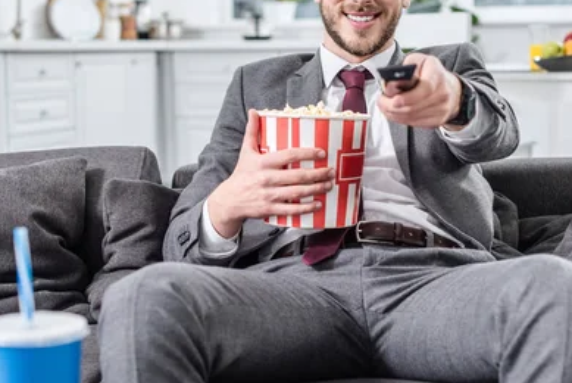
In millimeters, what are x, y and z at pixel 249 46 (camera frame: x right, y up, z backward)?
(-182, 719, -5797)

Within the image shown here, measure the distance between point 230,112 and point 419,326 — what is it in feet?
1.96

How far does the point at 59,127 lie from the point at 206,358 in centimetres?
381

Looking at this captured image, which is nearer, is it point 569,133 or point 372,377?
point 372,377

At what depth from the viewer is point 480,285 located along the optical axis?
163 centimetres

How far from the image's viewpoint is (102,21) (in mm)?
5853

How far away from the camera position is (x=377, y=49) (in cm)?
203

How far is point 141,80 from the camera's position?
5915mm

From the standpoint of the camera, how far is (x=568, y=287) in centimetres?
147

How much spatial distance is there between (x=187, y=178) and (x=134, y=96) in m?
3.53

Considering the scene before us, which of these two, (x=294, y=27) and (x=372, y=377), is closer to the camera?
(x=372, y=377)

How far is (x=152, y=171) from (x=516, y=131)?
83 centimetres

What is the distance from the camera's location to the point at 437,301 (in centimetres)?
171

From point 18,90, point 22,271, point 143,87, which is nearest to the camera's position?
point 22,271

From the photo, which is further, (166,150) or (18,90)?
(166,150)

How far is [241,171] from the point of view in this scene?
1.73 metres

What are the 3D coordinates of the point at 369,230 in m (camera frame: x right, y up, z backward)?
(0.14, -0.06, -1.88)

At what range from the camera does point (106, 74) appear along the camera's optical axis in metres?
5.55

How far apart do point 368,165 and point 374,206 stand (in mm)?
90

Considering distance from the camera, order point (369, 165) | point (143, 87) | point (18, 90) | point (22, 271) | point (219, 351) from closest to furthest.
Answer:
point (22, 271) → point (219, 351) → point (369, 165) → point (18, 90) → point (143, 87)

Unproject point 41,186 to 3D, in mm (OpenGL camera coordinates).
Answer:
(-464, 10, -2238)

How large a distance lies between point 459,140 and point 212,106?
425 centimetres

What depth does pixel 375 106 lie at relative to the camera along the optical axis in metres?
2.03
